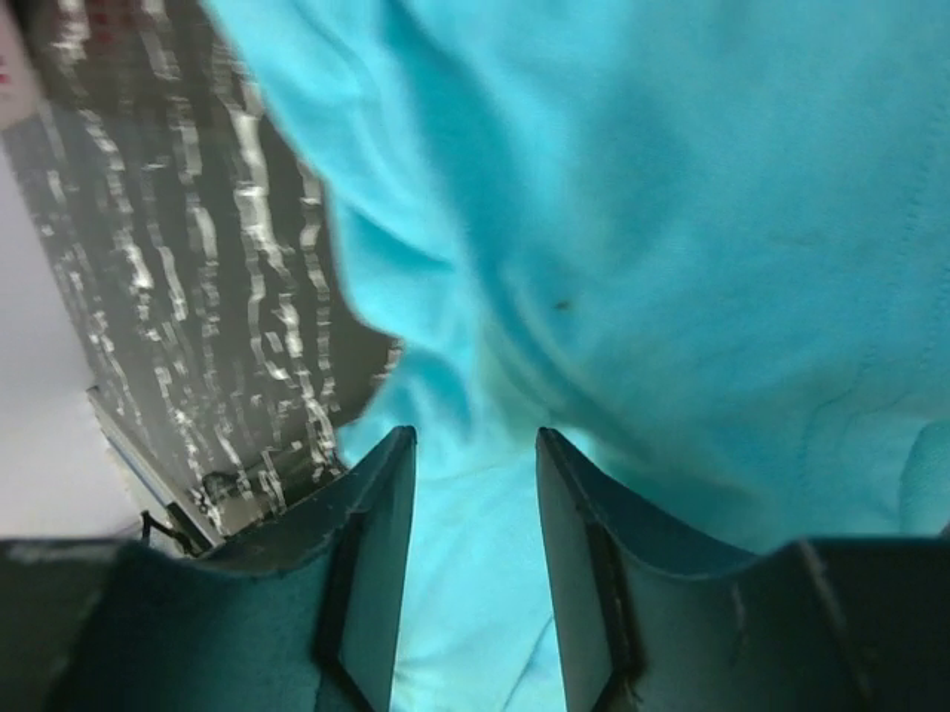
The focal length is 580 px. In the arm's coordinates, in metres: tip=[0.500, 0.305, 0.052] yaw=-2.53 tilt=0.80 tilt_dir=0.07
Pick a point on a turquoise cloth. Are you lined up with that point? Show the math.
Turquoise cloth: pixel (641, 226)
Where the gripper would land if it went straight down: (508, 415)
Gap right in the image ≈ 0.028 m
Gap up in the image ≈ 0.055 m
Image right, in the arm's axes = (cos(yaw), sin(yaw)) = (cos(-2.53), sin(-2.53)) = (-0.819, -0.574)
Image up, in the arm's axes = (-sin(yaw), cos(yaw)) = (0.574, -0.819)
Move = gap right × image right + gap up × image up = 0.028 × (-0.819, -0.574) + 0.055 × (0.574, -0.819) = (0.009, -0.061) m
New position = tip + move = (0.500, 0.305) + (0.009, -0.061) = (0.509, 0.244) m
Distance to move = √(0.009² + (-0.061)²) = 0.062 m
Lined up (within 0.02 m)? 0.062 ≥ 0.02, so no
